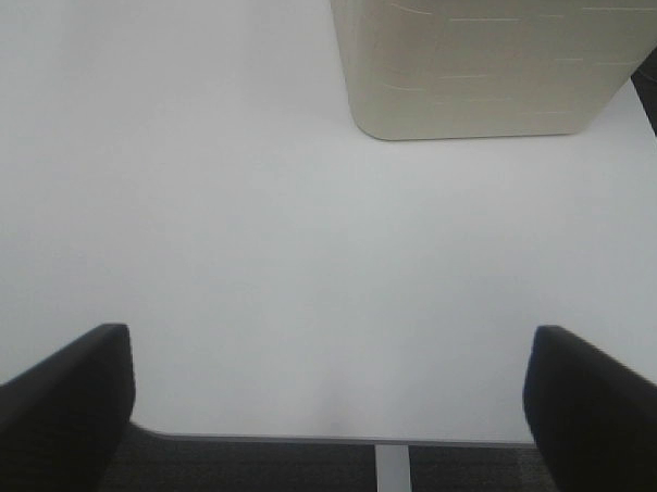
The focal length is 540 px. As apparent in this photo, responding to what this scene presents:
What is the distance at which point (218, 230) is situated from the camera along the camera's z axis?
1.302ft

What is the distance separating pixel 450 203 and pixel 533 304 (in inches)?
3.82

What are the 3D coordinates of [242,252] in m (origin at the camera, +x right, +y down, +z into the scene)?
(-0.062, 0.005, 0.389)

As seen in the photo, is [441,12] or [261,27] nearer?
[441,12]

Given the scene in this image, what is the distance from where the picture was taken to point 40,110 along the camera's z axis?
0.439 meters

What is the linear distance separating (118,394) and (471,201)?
357mm

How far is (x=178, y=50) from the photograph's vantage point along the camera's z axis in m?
0.487

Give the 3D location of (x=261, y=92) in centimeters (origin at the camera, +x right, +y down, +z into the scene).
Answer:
(-5.8, -13.3, 46.9)

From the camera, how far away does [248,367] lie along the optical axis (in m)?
0.349

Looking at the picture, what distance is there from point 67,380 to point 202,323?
27.2 centimetres

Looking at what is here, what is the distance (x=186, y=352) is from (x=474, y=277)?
205 mm

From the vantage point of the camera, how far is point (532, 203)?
432 millimetres

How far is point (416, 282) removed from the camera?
388mm

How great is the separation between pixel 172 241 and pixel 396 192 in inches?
6.83

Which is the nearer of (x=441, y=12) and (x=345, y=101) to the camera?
(x=441, y=12)

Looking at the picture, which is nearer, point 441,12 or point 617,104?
point 441,12

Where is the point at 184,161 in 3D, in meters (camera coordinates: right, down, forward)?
(-0.113, -0.067, 0.425)

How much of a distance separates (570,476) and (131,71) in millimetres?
466

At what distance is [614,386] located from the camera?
0.301 feet

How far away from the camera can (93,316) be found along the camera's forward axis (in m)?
0.357

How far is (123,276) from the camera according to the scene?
14.69 inches
